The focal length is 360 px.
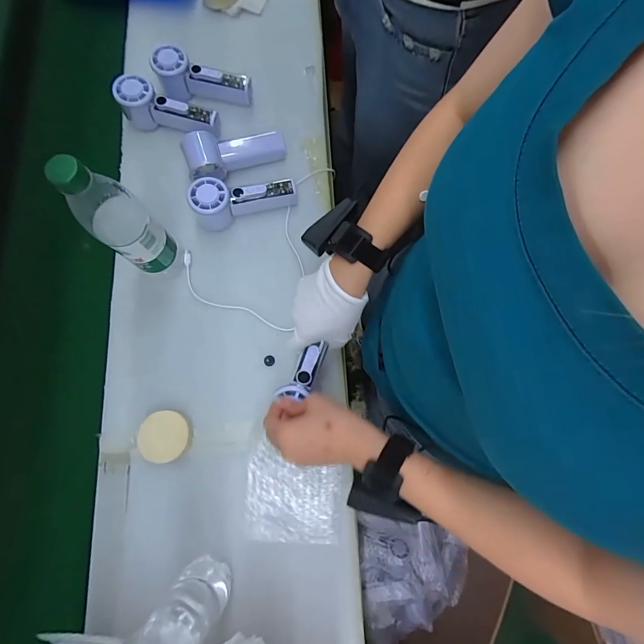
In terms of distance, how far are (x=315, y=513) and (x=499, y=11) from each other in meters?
0.601

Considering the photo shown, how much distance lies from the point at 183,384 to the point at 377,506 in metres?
0.303

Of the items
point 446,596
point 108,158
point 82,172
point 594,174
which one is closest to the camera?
point 594,174

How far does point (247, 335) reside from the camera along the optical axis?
511 mm

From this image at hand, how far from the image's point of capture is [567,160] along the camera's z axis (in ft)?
0.456

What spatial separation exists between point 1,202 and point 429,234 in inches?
49.08

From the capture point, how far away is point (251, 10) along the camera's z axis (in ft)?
2.129

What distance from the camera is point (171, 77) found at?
1.851 feet

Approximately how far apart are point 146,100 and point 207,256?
0.258 metres

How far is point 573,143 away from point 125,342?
0.516 metres

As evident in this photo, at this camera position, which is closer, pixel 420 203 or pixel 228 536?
pixel 420 203

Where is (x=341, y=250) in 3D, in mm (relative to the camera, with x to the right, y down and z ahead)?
(20, -73, 362)

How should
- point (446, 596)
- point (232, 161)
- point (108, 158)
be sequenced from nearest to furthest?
point (232, 161) → point (446, 596) → point (108, 158)

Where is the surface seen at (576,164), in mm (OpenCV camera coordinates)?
(98, -61, 137)

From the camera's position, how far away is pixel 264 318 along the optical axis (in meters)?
0.511

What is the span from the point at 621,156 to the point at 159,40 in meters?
0.870

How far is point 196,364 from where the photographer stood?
50.4 cm

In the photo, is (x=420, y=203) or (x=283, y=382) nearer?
(x=420, y=203)

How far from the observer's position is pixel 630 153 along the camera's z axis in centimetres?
12.5

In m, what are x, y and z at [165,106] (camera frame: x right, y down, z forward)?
(-0.242, -0.334, 0.551)

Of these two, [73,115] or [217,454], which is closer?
[217,454]

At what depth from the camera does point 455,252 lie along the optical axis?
0.664ft

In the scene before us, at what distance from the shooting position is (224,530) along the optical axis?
45.0cm
